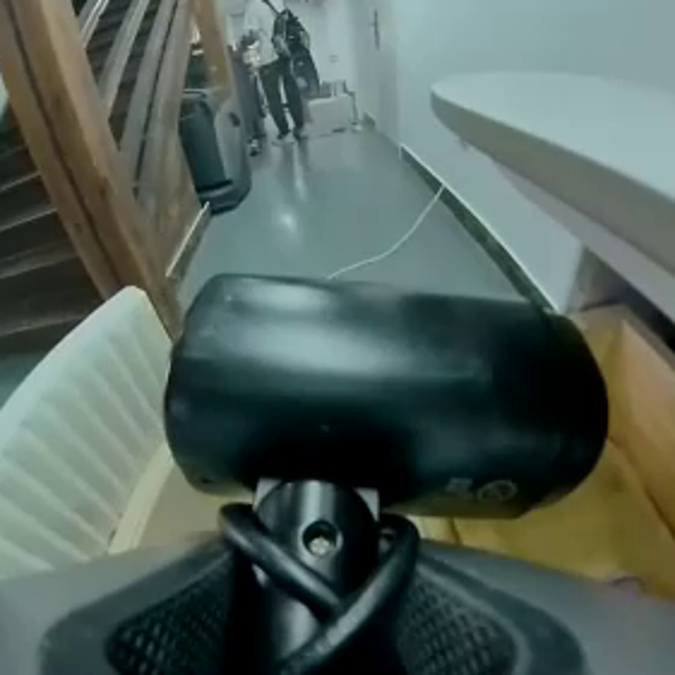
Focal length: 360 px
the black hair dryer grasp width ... 5.8 centimeters
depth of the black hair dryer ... 8.7 centimeters
